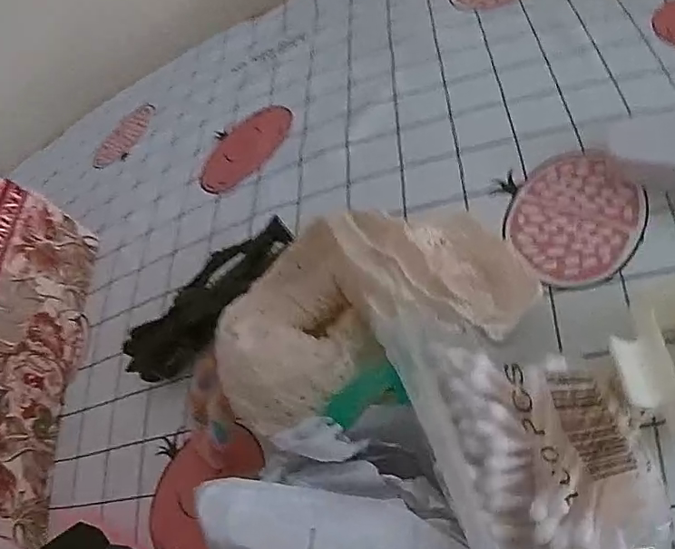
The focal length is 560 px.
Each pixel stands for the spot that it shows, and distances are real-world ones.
**Question:** What distance separates the spot at [304, 156] from the spot at [157, 260]?
**Answer:** It comes to 0.120m.

**Question:** quick q: the spot at [157, 260] farther from cam than the spot at [180, 455]?
**Answer:** yep

**Question:** Say whether the spot at [266, 499] sits closer to the lens than the spot at [503, 53] does.
**Answer:** yep

**Question:** At what distance from the camera does the spot at [304, 156] appear?
**Answer:** It's about 0.334m away.

**Question:** Which is closer to where the photo was taken from, the spot at [674, 264] or the spot at [530, 224]?
**Answer:** The closer one is the spot at [674, 264].

